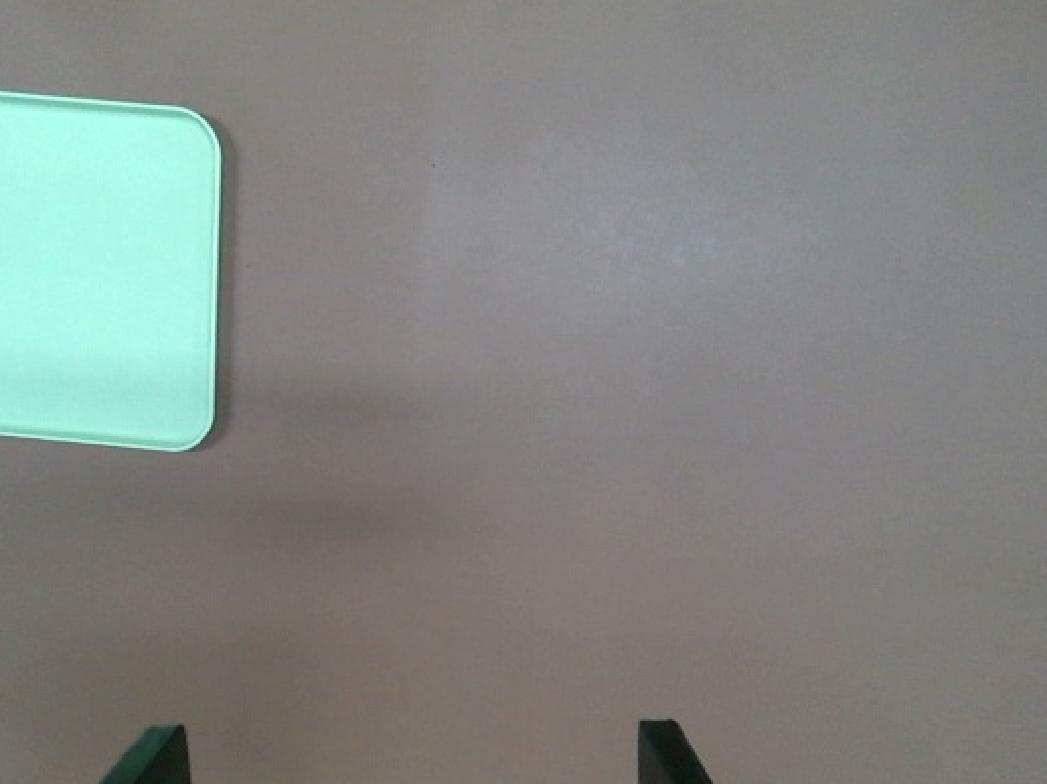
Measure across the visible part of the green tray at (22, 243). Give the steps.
True size ≈ 26.8 cm
Edge pixels: (4, 433), (34, 95)
Size in pixels = √((34 - 4)² + (433 - 95)²) = 339 px
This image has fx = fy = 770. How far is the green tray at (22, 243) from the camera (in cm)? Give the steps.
Depth = focal length × true size / size in pixels = 770 × 26.8 / 339 = 60.9 cm
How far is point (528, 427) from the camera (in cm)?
61.6
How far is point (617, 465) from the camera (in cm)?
61.9
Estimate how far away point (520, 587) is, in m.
0.642
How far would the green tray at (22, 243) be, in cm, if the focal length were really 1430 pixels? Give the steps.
Depth = focal length × true size / size in pixels = 1430 × 26.8 / 339 = 113.1 cm
